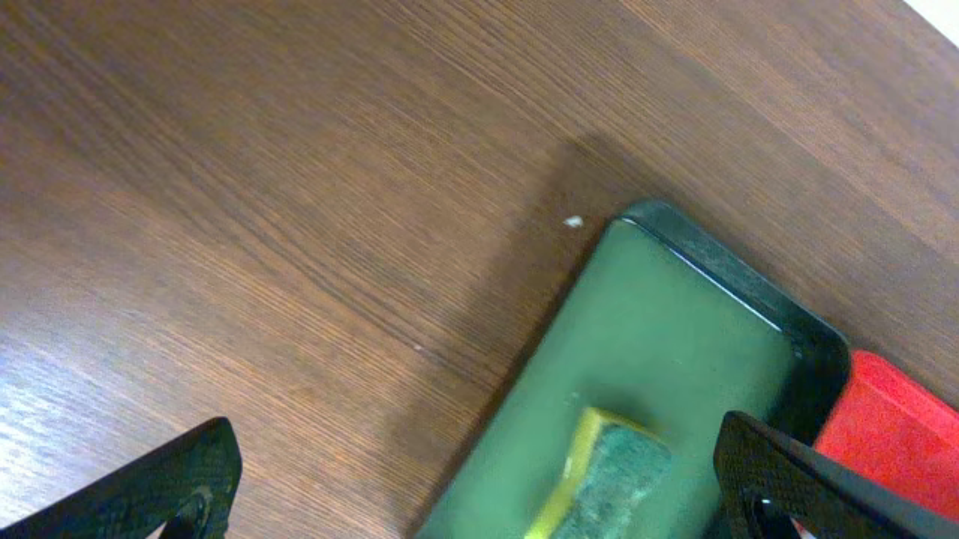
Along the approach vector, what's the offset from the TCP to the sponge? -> The axial distance from the jaws to the sponge is 14.0 cm.
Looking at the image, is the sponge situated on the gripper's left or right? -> With the gripper as reference, the sponge sits to the right.
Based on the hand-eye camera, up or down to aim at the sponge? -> To face the sponge head-on, the arm should shift in its camera frame down.
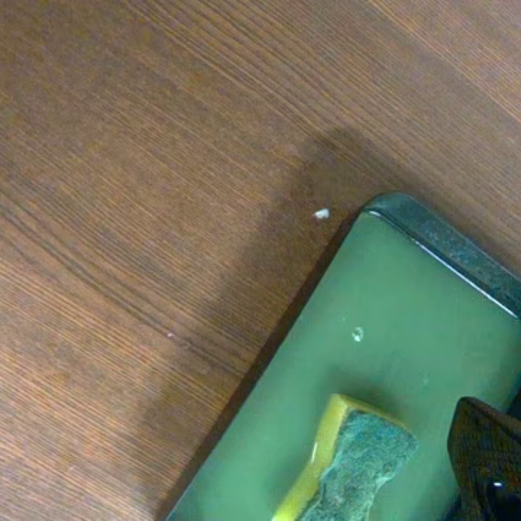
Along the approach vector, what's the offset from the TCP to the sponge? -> The axial distance from the jaws to the sponge is 13.9 cm.
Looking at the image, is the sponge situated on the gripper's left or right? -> With the gripper as reference, the sponge sits to the right.
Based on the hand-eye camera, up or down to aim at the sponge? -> To face the sponge head-on, the arm should shift in its camera frame down.
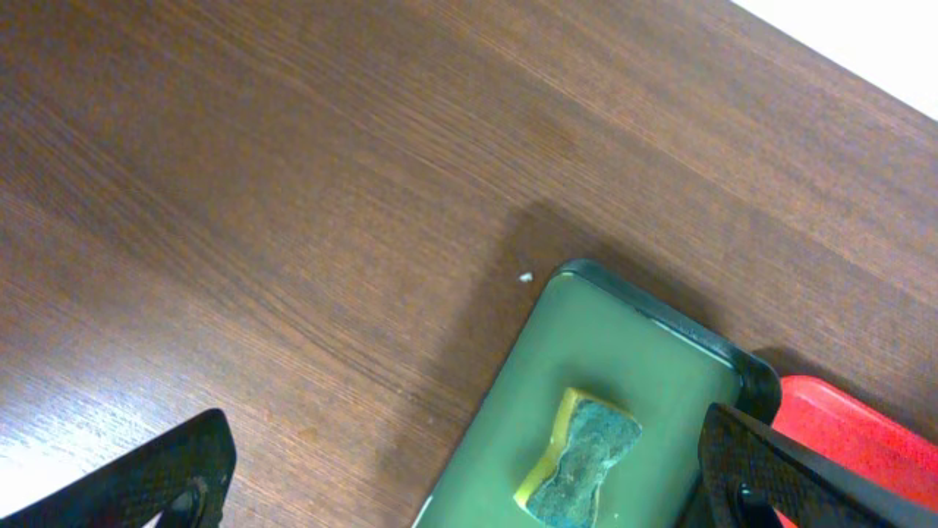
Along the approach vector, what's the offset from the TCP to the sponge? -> The axial distance from the jaws to the sponge is 18.2 cm.
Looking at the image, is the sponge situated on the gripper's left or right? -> With the gripper as reference, the sponge sits to the right.
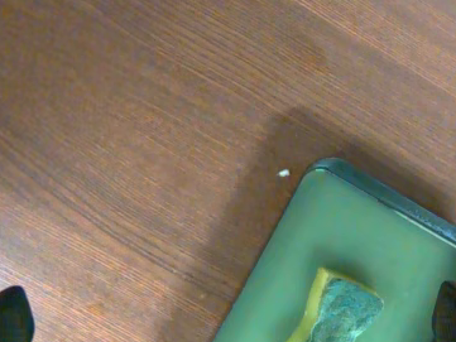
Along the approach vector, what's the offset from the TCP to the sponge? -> The axial distance from the jaws to the sponge is 18.1 cm.
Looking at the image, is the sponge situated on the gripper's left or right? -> With the gripper as reference, the sponge sits to the right.
